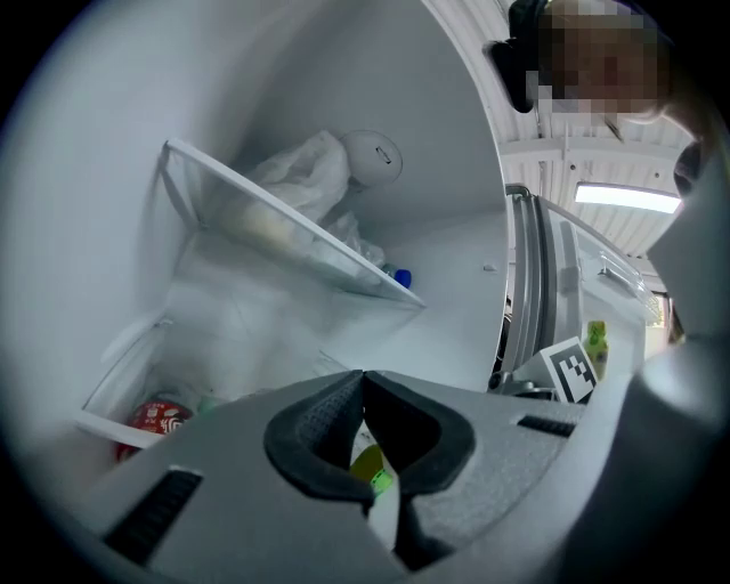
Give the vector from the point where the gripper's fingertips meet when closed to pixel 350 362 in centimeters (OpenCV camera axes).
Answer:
(-5.3, 12.9, 29.0)

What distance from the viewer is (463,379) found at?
0.875 feet

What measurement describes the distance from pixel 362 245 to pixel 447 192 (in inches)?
7.73

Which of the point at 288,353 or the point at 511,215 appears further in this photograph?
the point at 288,353

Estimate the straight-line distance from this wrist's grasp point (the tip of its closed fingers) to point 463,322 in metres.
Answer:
0.245

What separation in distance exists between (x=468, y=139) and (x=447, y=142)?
0.101 feet

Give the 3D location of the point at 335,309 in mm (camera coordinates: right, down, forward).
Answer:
(-97, 65, 497)

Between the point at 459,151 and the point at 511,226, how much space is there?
0.218 meters

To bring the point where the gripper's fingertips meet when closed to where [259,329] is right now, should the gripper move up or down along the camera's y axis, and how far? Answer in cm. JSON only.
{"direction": "down", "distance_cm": 4.3}

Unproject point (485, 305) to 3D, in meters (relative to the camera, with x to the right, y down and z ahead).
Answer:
(0.209, 0.032, 0.276)

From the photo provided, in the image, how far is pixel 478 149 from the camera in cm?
19.4

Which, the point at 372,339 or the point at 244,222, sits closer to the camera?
the point at 244,222

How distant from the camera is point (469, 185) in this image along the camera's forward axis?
26.0cm

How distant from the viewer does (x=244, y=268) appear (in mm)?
327

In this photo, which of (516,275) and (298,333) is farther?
(298,333)

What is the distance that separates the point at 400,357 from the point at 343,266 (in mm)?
216

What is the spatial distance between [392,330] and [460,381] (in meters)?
0.168

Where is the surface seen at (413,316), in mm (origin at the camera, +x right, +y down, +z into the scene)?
(92, 60, 348)

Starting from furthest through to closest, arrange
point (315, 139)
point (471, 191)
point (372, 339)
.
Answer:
point (372, 339)
point (471, 191)
point (315, 139)

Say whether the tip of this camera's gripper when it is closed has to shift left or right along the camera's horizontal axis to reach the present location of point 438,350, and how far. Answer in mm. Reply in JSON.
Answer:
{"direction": "right", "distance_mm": 123}

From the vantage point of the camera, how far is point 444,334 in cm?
30.3

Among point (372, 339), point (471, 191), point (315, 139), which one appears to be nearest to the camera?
point (315, 139)

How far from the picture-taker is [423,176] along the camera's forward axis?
0.897 feet

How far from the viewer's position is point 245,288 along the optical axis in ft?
1.086

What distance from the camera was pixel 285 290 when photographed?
0.399 m

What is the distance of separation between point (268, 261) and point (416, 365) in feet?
1.287

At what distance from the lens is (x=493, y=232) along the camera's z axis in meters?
0.298
